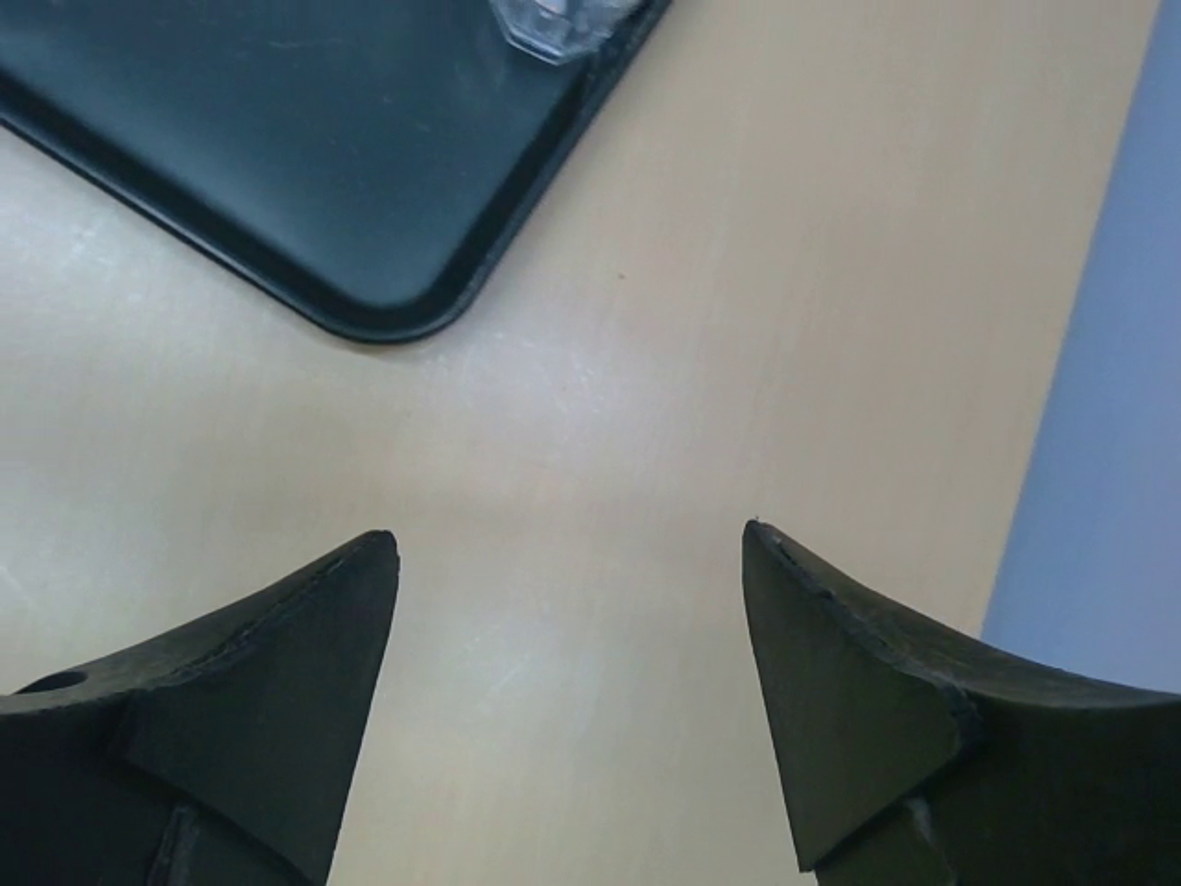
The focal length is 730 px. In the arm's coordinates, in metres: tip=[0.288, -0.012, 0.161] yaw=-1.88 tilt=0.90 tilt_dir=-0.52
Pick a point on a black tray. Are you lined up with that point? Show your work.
Black tray: at (355, 152)
Where the gripper would land, going straight down: (492, 498)
Offset right in the picture ≈ -0.049 m
Offset up in the picture ≈ 0.128 m
Picture right, in the arm's axes = (cos(yaw), sin(yaw)) = (cos(-1.88), sin(-1.88)) = (-0.304, -0.953)
Picture up, in the arm's axes = (-sin(yaw), cos(yaw)) = (0.953, -0.304)
Move = offset right × picture right + offset up × picture up = -0.049 × (-0.304, -0.953) + 0.128 × (0.953, -0.304) = (0.137, 0.008) m
Target = tip + move = (0.288, -0.012) + (0.137, 0.008) = (0.425, -0.004) m
Distance to move = √(0.137² + 0.008²) = 0.137 m
Lined up (within 0.02 m)? 0.137 ≥ 0.02, so no
